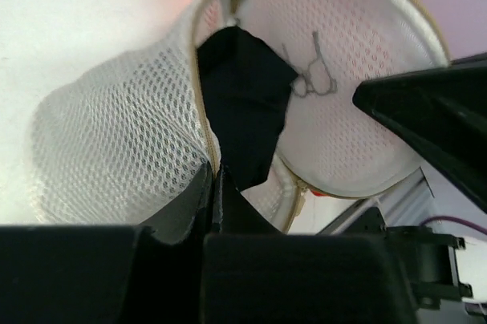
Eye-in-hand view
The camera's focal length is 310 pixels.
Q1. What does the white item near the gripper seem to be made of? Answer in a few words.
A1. White mesh fabric

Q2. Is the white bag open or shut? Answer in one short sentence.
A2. The white bag is open.

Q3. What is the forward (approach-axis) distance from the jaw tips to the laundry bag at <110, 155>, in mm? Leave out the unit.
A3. 17

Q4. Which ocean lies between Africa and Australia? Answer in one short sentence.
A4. The Indian Ocean lies between Africa and Australia.

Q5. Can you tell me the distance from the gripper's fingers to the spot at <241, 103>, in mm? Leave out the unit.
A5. 43

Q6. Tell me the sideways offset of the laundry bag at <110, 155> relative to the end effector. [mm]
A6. left 61

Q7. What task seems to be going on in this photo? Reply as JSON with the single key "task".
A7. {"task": "handling a bag with a dark item inside it"}

